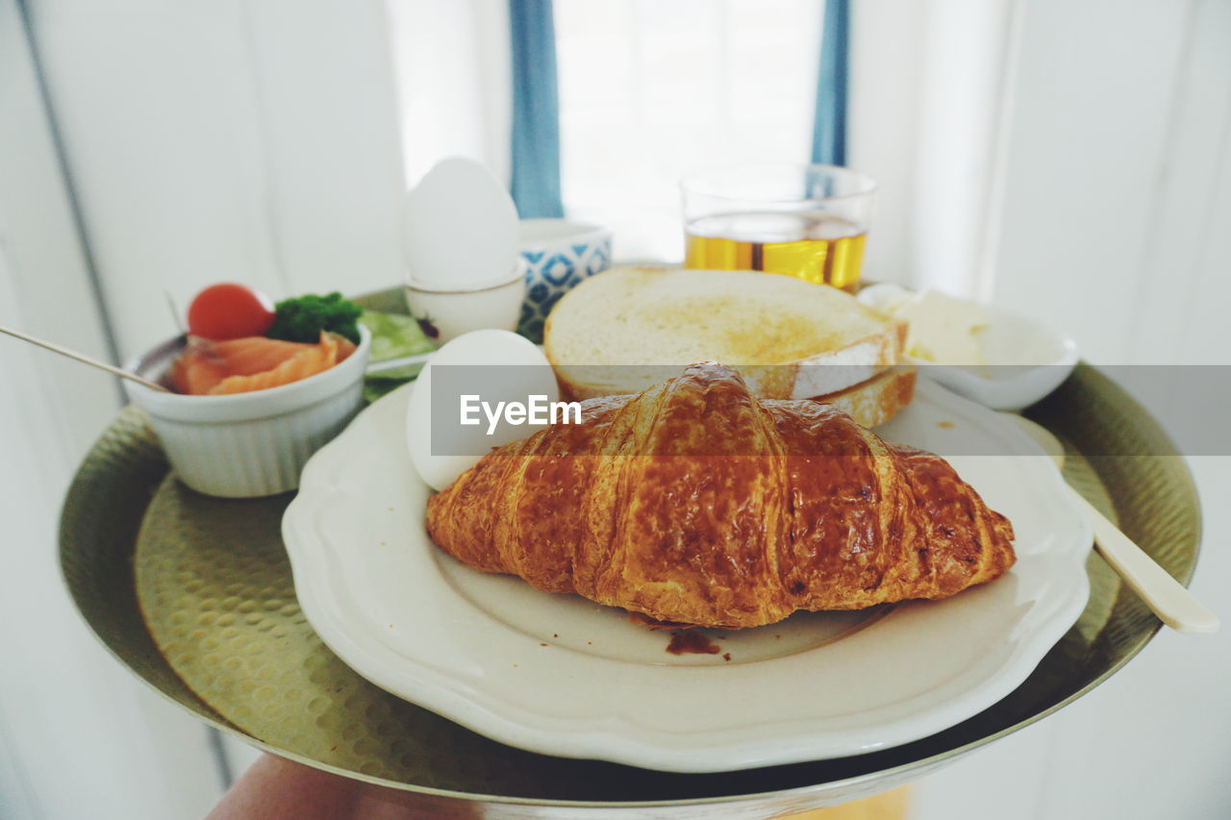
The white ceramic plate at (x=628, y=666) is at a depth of 24 centimeters.
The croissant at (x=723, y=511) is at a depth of 25 centimeters.
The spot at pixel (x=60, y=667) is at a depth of 47 centimeters.
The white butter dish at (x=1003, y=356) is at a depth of 41 centimeters.
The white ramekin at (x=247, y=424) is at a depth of 34 centimeters.
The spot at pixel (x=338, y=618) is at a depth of 25 centimeters.
